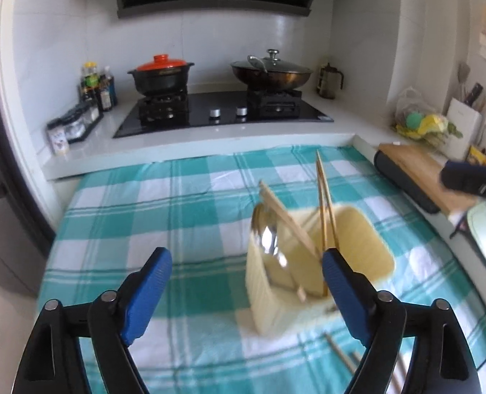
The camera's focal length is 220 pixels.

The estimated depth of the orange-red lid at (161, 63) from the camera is 63.3 centimeters.
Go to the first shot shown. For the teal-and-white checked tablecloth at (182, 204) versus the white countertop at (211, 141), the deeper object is the white countertop.
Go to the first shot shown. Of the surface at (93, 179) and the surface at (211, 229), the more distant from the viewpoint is the surface at (93, 179).
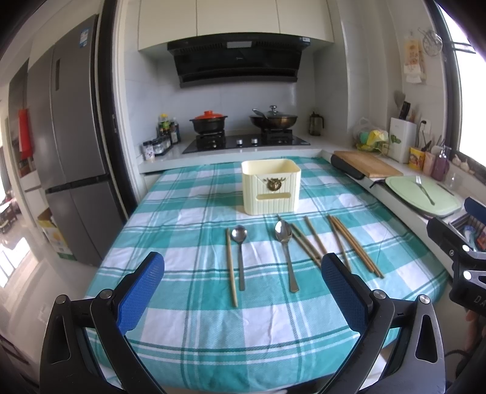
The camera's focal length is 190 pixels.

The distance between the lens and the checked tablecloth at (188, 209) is 58.6 centimeters.
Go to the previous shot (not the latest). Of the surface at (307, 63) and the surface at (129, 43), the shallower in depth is the surface at (129, 43).
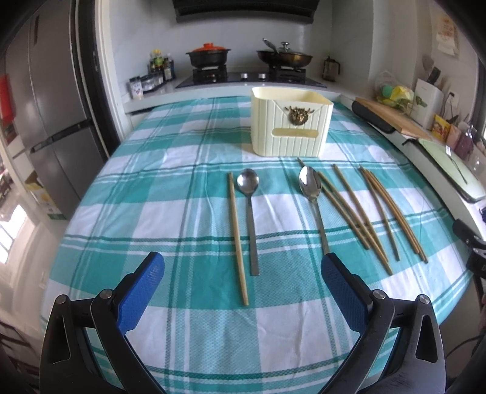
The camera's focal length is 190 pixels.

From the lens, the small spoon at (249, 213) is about 27.8 centimeters away.
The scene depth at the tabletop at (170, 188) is 32.1 centimeters.
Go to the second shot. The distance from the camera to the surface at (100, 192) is 90.1 centimeters.
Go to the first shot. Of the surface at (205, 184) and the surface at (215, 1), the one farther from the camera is the surface at (215, 1).
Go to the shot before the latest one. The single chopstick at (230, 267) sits 37.0 centimeters from the camera.
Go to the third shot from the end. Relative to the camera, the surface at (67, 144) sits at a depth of 53.0 centimeters.
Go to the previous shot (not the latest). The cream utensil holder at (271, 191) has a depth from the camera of 50.4 centimeters.
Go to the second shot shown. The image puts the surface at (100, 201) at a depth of 93.4 centimeters.
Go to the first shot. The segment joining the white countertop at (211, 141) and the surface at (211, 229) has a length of 27.0 centimeters.
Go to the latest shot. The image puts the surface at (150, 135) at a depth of 49.5 centimeters.
